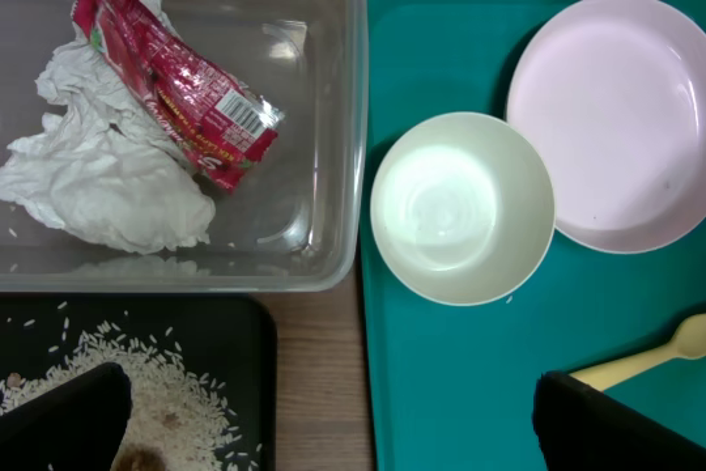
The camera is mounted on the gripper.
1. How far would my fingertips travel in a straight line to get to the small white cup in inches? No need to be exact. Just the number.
9
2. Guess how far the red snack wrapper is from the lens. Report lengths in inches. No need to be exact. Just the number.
10
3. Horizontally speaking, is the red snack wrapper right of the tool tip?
no
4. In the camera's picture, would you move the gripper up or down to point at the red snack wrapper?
up
